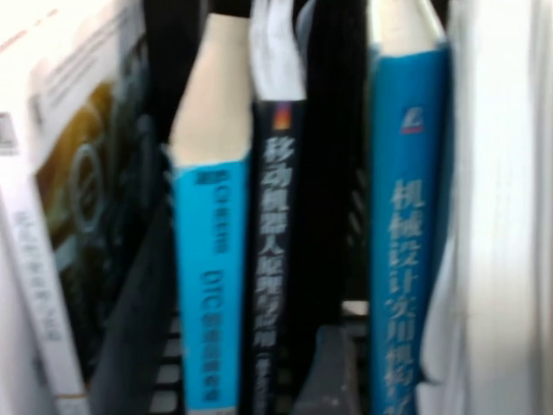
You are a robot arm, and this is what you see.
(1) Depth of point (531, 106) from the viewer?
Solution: 118 mm
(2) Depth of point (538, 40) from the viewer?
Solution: 115 mm
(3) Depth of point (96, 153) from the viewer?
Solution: 249 mm
